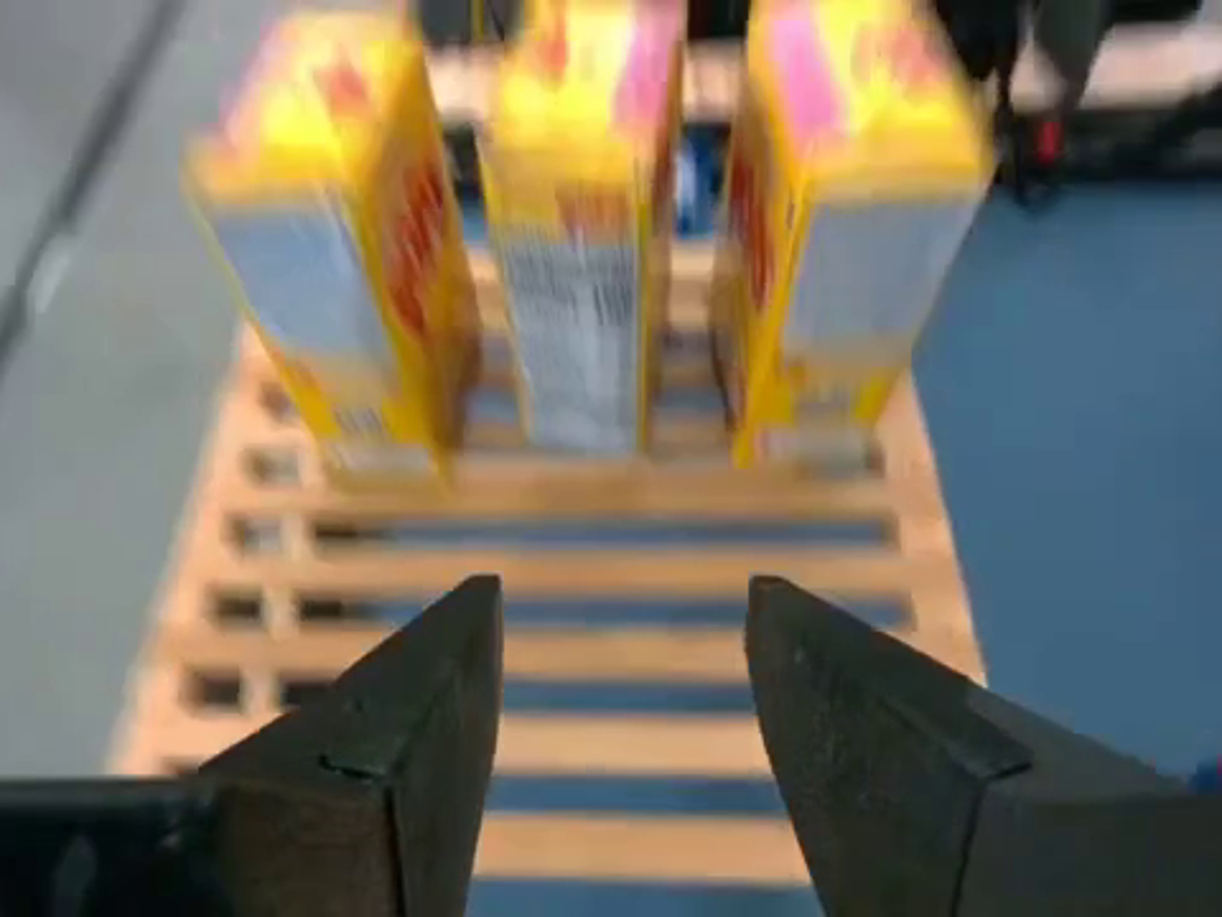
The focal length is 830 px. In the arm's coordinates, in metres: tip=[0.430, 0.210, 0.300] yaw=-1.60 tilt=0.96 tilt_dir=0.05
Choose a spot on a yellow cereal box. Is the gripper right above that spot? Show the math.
Yellow cereal box: pixel (316, 174)
Going straight down, the gripper lands at: (644, 822)
Gap right in the picture ≈ -0.064 m
Gap up in the picture ≈ 0.111 m
Picture right, in the arm's axes = (cos(yaw), sin(yaw)) = (cos(-1.60), sin(-1.60)) = (-0.029, -1.000)
Picture up, in the arm's axes = (-sin(yaw), cos(yaw)) = (1.000, -0.029)
Move = gap right · picture right + gap up · picture up = -0.064 · (-0.029, -1.000) + 0.111 · (1.000, -0.029) = (0.113, 0.061) m
Target = tip + move = (0.430, 0.210) + (0.113, 0.061) = (0.543, 0.271) m
Length of the move = √(0.113² + 0.061²) = 0.128 m
Lined up (within 0.02 m)? 0.128 ≥ 0.02, so no
